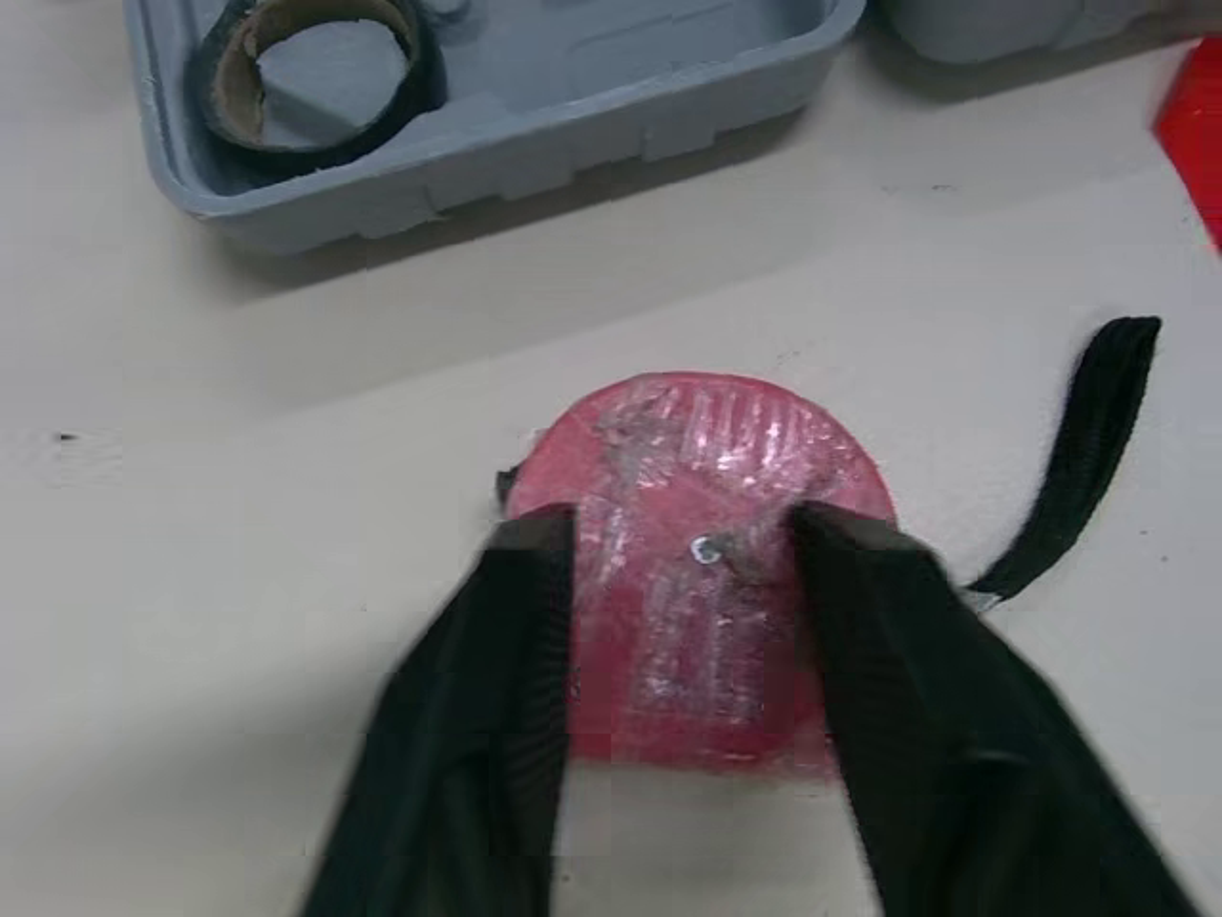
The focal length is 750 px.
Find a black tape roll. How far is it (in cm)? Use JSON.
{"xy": [222, 77], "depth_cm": 12.7}
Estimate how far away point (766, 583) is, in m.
0.097
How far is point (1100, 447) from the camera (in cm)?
11.7
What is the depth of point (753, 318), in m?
0.128
